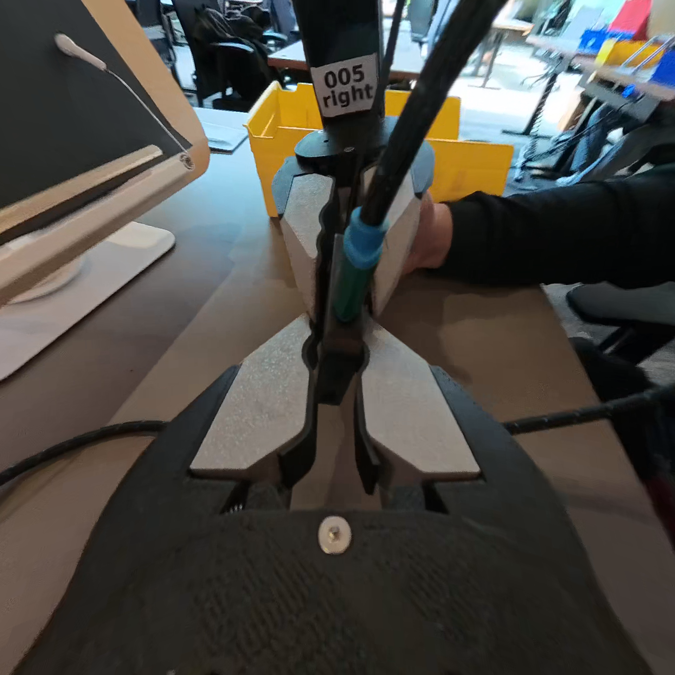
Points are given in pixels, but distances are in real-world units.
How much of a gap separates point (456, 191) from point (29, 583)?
17.90 inches

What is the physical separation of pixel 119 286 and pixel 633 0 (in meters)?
3.880

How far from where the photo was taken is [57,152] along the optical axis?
0.184 metres

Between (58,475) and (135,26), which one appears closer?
(58,475)

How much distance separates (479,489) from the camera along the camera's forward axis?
0.199 feet

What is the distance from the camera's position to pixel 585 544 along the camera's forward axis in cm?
16.3

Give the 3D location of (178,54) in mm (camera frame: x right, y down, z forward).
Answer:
(-1930, -3438, 3443)

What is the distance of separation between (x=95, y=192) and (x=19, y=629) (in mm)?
245

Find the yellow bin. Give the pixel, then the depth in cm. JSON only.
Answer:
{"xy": [471, 168], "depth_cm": 31.0}

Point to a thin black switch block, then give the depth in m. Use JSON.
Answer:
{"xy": [336, 372], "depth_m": 0.111}

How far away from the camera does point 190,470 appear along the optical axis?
2.52 inches

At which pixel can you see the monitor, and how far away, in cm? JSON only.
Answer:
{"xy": [73, 128], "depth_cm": 19.3}

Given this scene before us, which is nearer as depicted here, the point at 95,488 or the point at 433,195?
the point at 95,488

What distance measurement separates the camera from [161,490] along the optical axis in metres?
0.060

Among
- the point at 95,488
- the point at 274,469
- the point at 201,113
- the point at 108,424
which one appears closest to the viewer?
the point at 274,469

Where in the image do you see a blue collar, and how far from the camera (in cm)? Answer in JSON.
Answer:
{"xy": [364, 239], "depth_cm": 7.2}

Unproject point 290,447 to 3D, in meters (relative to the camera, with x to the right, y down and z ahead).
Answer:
(-0.012, 0.027, 0.069)

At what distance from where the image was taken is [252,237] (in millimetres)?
340

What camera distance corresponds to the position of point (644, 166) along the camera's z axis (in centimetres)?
206.8

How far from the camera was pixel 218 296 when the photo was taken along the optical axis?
0.275m

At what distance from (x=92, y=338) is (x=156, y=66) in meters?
0.249
